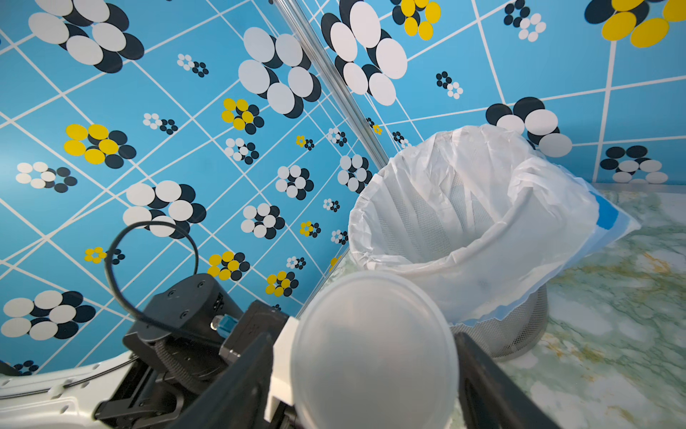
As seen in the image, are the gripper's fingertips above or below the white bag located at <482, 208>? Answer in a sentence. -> The gripper's fingertips appear below the white bag located at <482, 208> in the image.
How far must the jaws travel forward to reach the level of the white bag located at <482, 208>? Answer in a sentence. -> Looking down the gripper's axis, the fingertips are behind the white bag located at <482, 208> by 0.298 meters.
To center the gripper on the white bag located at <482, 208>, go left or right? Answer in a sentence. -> Compared with the jaws, the white bag located at <482, 208> is off to the right.
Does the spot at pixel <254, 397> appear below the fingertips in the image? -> Yes.
